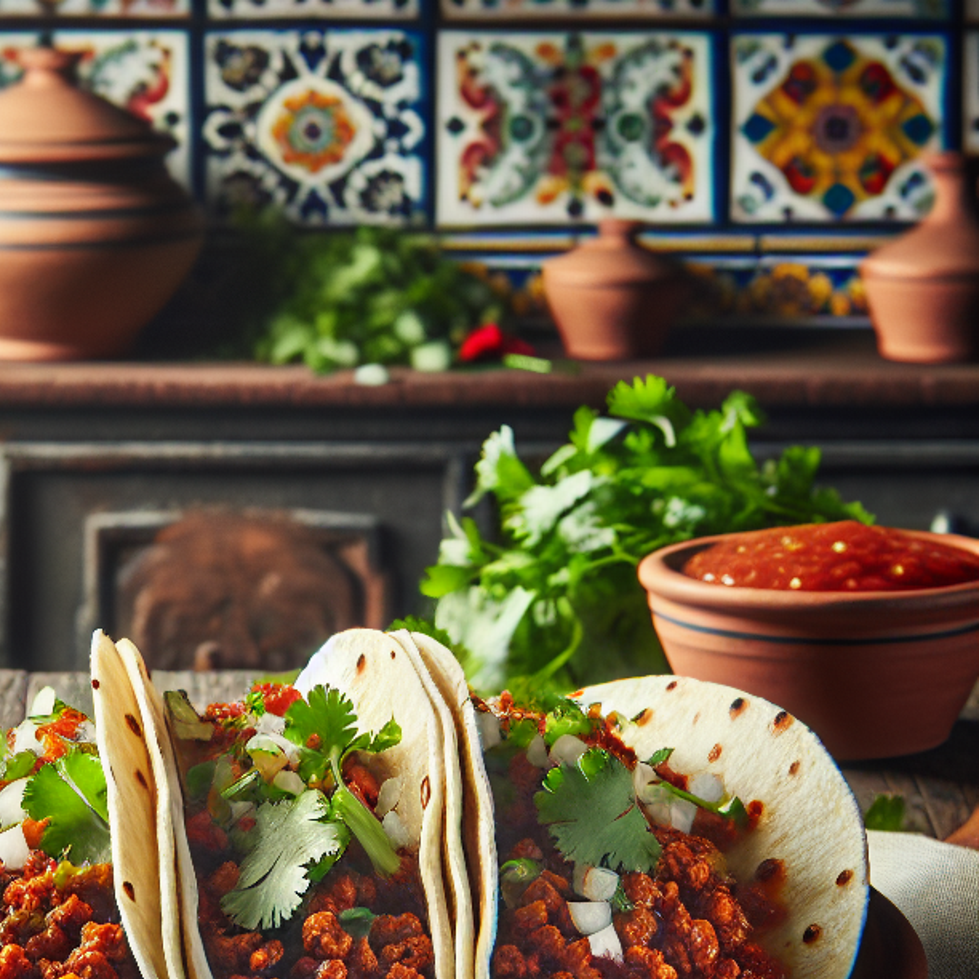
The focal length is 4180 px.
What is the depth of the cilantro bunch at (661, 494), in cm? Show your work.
Opposite edges: (479, 690), (814, 447)
Real size: about 20.5 cm
Size in the image = sqrt((814 - 479)^2 + (690 - 447)^2) = 414 px
Depth = focal length * real size / size in the image = 4180 * 20.5 / 414 = 207.0 cm
